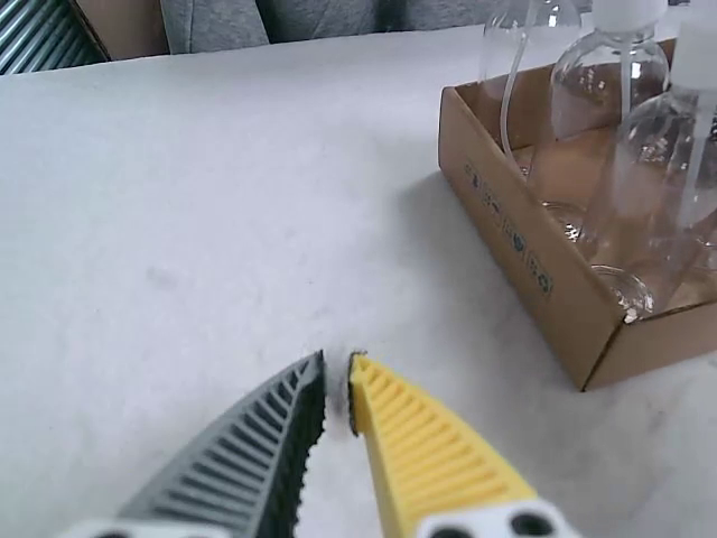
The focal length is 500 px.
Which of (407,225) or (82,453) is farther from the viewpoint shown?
(407,225)

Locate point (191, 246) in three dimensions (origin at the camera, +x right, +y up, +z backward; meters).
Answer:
(-0.102, 0.014, -0.306)

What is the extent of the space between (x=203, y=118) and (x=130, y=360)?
221 millimetres

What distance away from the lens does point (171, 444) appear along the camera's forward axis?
0.219m

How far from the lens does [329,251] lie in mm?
295

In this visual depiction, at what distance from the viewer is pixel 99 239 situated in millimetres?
316

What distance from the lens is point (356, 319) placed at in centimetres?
25.9

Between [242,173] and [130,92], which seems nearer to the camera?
[242,173]

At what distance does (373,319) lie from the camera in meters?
0.259

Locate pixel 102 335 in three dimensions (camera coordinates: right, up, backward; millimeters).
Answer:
(-135, -35, -266)

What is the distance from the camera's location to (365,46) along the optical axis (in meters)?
0.457

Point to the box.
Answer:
(527, 263)

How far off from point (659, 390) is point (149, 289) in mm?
259

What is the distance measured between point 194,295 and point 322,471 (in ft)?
0.415

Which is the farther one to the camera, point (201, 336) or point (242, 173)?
point (242, 173)

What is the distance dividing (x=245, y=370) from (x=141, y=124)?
256 millimetres

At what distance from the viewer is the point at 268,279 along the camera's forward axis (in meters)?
0.284

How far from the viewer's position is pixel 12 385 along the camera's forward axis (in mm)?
246
